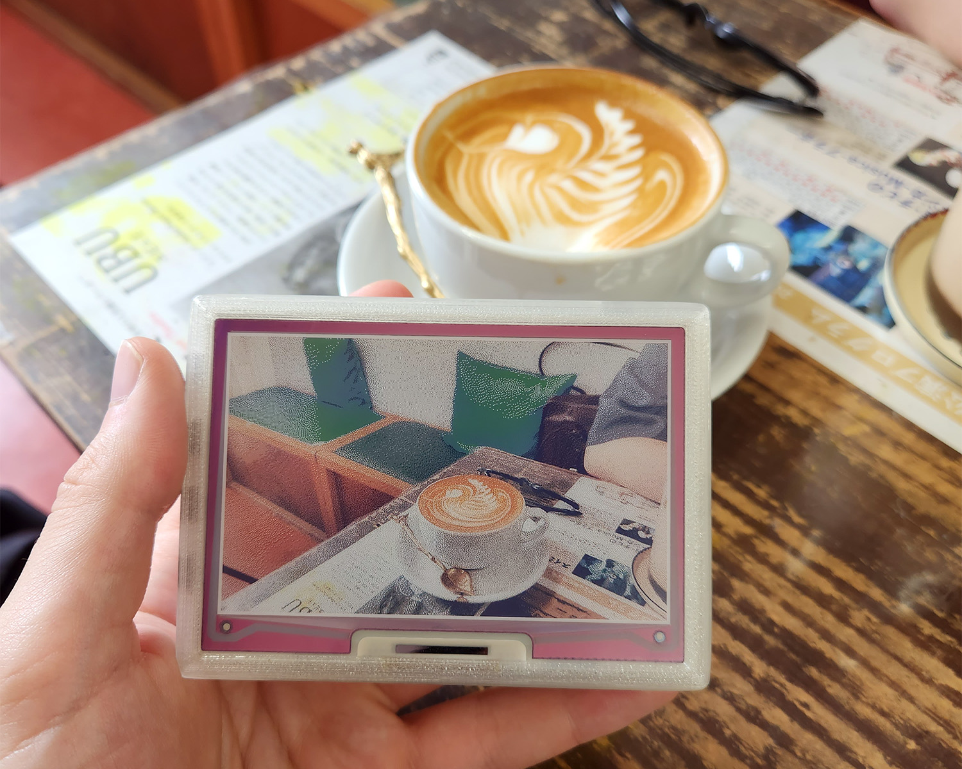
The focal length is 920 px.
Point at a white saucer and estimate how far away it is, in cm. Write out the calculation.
Position in the image: (384, 263)
Endpoints: (342, 240), (761, 348)
Apparent size = sqrt((761 - 342)^2 + (348 - 240)^2) = 433 px
Real size ≈ 14.2 cm
Distance = focal length * real size / apparent size = 920 * 14.2 / 433 = 30.2 cm
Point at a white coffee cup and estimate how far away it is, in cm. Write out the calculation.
Position in the image: (598, 270)
Endpoints: (413, 213), (786, 261)
Apparent size = sqrt((786 - 413)^2 + (261 - 213)^2) = 376 px
Real size ≈ 11.2 cm
Distance = focal length * real size / apparent size = 920 * 11.2 / 376 = 27.4 cm
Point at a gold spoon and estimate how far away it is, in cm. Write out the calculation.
Position in the image: (394, 211)
Endpoints: (356, 141), (429, 295)
Apparent size = sqrt((429 - 356)^2 + (295 - 141)^2) = 170 px
Real size ≈ 5.9 cm
Distance = focal length * real size / apparent size = 920 * 5.9 / 170 = 31.9 cm
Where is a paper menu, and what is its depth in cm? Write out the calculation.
Position in the image: (234, 197)
Endpoints: (65, 297), (480, 59)
Apparent size = sqrt((480 - 65)^2 + (297 - 59)^2) = 478 px
Real size ≈ 17.7 cm
Distance = focal length * real size / apparent size = 920 * 17.7 / 478 = 34.1 cm
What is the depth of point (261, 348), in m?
0.222
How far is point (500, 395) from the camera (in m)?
0.222
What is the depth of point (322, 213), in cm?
34.1
